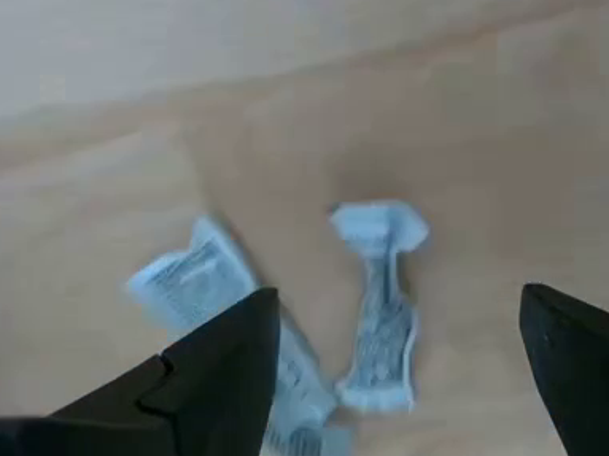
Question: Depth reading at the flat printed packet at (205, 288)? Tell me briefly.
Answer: Its depth is about 13.4 cm.

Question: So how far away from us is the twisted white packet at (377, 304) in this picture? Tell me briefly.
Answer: It's roughly 12.4 cm from the lens.

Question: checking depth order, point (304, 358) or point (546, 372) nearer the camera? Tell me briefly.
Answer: point (546, 372)

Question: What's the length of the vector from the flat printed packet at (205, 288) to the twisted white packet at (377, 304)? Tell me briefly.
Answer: approx 4.4 cm

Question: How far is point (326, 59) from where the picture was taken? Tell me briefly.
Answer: Its depth is about 10.8 cm.

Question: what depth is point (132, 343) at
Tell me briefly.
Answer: It's 14.7 cm away.

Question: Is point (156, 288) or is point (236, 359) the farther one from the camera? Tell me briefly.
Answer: My answer is point (156, 288).

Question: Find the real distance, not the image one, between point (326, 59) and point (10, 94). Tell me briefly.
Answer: Just about 7.6 cm.

